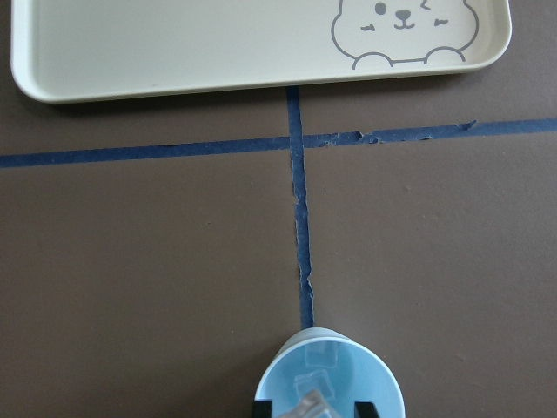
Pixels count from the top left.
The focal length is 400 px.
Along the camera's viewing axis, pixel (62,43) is 31.8 centimetres out.
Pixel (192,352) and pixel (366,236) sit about 15.2 centimetres from each other.
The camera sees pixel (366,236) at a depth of 29.6 centimetres.
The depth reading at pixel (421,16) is 31.1 centimetres.
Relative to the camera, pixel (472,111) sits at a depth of 30.3 centimetres.
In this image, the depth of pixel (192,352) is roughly 29.1 centimetres.
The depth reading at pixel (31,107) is 31.5 centimetres.
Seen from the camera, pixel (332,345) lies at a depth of 28.2 centimetres.
